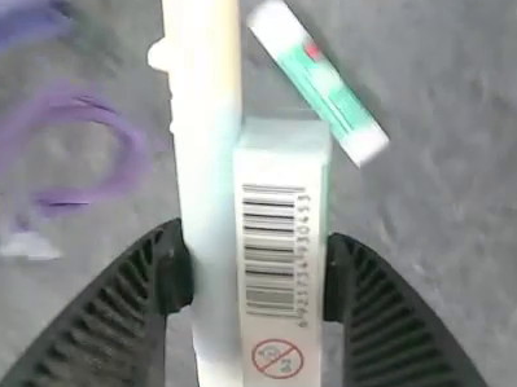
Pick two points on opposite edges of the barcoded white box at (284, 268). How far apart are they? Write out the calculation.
Real size ≈ 1.8 cm
Opposite edges: (237, 266), (324, 270)
Size in the image = √((324 − 237)² + (270 − 266)²) = 87 px
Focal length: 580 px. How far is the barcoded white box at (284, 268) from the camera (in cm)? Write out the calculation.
Distance = focal length × real size / size in the image = 580 × 1.8 / 87 = 12.0 cm
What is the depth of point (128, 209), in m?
0.274
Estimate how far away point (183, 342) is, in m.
0.267
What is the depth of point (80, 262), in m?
0.270
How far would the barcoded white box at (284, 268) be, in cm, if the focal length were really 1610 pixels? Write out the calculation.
Distance = focal length × real size / size in the image = 1610 × 1.8 / 87 = 33.3 cm
